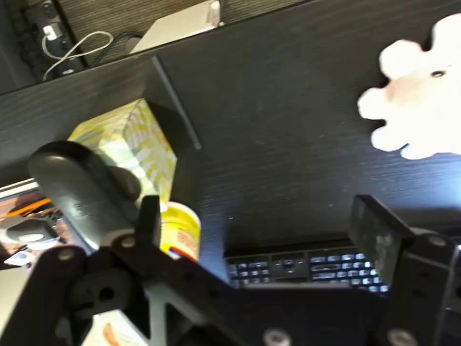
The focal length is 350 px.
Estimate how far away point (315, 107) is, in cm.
49.6
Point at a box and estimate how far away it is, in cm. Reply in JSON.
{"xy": [151, 144], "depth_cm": 47.3}
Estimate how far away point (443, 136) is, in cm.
44.9
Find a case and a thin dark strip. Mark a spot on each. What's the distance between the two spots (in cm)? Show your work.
Case: pixel (78, 187), depth ~ 39.4 cm
Thin dark strip: pixel (176, 104), depth ~ 50.6 cm
Difference across the image ~ 15.6 cm
Depth difference = 50.6 - 39.4 = 11.2 cm
Distance = sqrt(difference across the image**2 + depth difference**2) = sqrt(15.6**2 + 11.2**2) = 19.2 cm
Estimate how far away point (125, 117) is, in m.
0.46
